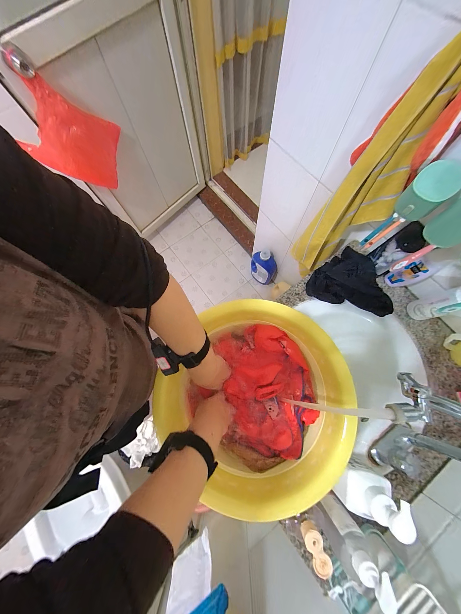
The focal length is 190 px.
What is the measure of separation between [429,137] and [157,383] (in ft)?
2.173

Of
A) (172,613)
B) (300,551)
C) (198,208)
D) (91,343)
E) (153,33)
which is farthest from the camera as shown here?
(198,208)

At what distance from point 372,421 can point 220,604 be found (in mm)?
548

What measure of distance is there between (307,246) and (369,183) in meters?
0.296

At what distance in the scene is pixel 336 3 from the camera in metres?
0.403

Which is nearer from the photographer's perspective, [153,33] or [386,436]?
[386,436]

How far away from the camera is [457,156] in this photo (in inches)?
11.71

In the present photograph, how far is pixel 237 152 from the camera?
1.639 metres

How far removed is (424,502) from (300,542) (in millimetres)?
293

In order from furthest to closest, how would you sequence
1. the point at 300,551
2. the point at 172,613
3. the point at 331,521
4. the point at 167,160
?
the point at 167,160 → the point at 172,613 → the point at 300,551 → the point at 331,521

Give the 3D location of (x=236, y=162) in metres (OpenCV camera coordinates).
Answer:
(0.047, -1.227, 1.656)

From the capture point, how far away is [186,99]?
3.510 feet

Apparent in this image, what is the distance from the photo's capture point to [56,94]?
0.657 metres

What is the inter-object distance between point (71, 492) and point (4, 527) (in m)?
0.311

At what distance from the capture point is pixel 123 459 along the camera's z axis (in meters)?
0.916

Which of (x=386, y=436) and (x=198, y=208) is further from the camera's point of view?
(x=198, y=208)

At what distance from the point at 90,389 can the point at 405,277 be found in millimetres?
736

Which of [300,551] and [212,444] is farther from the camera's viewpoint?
[300,551]

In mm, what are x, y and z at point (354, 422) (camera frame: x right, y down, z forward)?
(226, 210, 354)

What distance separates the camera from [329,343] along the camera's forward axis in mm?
390

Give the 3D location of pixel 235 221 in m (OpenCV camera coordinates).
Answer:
(0.038, -0.681, 1.552)

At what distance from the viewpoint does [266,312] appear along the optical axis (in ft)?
1.410

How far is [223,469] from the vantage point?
0.400m
